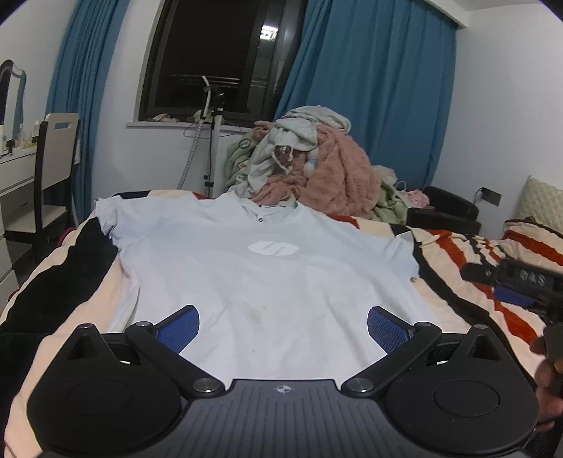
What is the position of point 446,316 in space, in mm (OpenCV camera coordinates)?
(326, 138, 442)

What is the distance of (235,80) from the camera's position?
1574mm

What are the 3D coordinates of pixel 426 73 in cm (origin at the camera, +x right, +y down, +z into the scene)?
(116.3, -141.6, 156.6)

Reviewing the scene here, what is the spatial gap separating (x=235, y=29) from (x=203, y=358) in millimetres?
2027

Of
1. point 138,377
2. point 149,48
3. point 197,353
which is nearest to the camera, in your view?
point 138,377

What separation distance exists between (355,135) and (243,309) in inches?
68.67

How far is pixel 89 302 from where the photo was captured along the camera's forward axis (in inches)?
10.97

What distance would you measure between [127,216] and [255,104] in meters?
1.545

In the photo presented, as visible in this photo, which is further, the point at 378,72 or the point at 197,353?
the point at 378,72

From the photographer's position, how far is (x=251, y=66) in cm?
153.8

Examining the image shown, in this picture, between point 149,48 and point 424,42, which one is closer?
point 149,48

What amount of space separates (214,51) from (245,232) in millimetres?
1641

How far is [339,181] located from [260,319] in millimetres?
1020

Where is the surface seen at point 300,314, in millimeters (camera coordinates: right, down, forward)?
(24, 93, 360)

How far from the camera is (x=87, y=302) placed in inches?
10.91

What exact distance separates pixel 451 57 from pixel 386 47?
2.390ft

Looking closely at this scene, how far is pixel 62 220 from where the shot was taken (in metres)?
1.076

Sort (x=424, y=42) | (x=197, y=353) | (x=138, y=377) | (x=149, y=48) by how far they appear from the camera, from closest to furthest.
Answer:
1. (x=138, y=377)
2. (x=197, y=353)
3. (x=149, y=48)
4. (x=424, y=42)

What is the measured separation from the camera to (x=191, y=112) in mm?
1573

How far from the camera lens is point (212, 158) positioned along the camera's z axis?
136.5 cm

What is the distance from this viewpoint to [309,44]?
1.359 m

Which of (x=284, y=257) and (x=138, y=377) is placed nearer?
(x=138, y=377)

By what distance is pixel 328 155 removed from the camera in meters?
1.217
